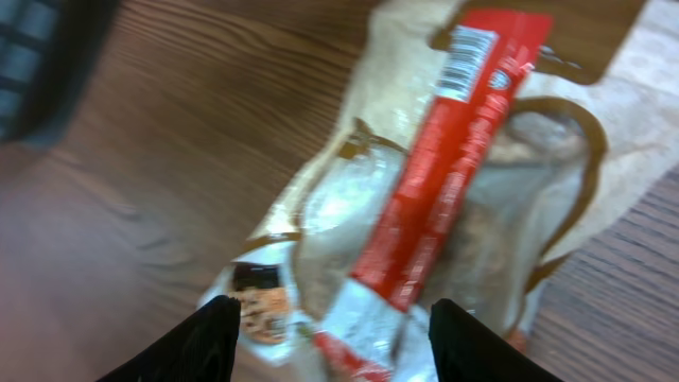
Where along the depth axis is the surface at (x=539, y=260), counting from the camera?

approximately 5.5 in

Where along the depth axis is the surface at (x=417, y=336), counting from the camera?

approximately 5.2 in

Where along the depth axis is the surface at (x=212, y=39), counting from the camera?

approximately 10.2 in

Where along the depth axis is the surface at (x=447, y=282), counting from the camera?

approximately 5.3 in

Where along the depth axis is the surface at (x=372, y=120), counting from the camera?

approximately 6.6 in

